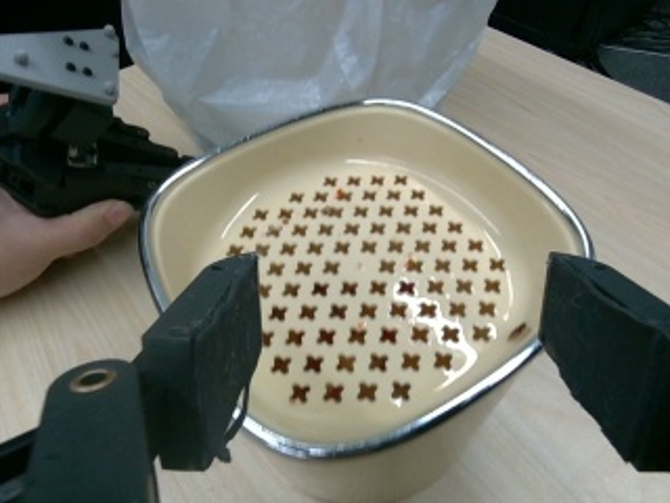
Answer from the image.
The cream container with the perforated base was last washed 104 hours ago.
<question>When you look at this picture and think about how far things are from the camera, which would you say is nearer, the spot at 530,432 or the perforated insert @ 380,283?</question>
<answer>The perforated insert @ 380,283</answer>
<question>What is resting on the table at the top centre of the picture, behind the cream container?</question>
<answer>A whitish plastic bag</answer>
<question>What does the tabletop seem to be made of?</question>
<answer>The tabletop seems to be made of pale wood or a wood-look laminate.</answer>
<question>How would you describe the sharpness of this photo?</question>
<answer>Slightly soft and grainy</answer>
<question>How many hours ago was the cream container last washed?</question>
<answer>The cream container was last washed 104 hours ago.</answer>
